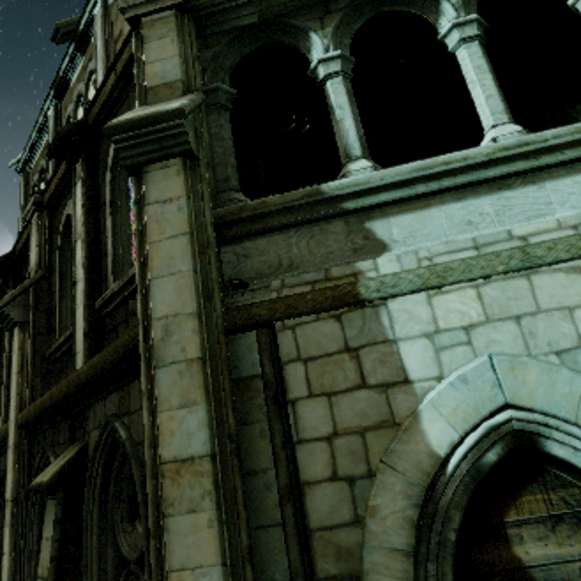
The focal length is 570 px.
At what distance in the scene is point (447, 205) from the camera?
488 centimetres

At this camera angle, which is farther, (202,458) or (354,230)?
(354,230)

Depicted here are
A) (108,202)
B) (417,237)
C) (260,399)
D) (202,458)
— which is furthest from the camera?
(108,202)

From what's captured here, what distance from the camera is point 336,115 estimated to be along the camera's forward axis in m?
5.47

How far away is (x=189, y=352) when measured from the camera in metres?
4.45

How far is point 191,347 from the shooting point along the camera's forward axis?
4.45 metres

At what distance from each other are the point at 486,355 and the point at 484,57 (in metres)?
2.93

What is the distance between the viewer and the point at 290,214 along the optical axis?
5.04m

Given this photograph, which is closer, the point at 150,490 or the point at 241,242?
the point at 150,490

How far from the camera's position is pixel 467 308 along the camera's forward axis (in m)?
4.48

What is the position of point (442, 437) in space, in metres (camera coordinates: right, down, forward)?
(1.06, 0.98, 4.30)

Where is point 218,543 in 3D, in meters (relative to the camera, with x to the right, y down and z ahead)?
(-0.49, 1.61, 4.12)

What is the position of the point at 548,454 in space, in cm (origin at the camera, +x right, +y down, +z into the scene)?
(174, 106, 419)

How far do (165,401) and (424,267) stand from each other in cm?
224

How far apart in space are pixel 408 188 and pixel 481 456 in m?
2.13

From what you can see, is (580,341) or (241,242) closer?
(580,341)

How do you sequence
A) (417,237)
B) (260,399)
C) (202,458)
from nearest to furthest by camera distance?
(202,458)
(260,399)
(417,237)

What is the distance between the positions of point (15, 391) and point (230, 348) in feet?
18.2

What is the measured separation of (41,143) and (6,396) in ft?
29.5

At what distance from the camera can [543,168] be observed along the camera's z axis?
15.6 ft

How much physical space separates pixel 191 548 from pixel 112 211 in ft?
13.3

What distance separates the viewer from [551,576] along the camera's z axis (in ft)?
13.6

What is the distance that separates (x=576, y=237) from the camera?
14.5 ft
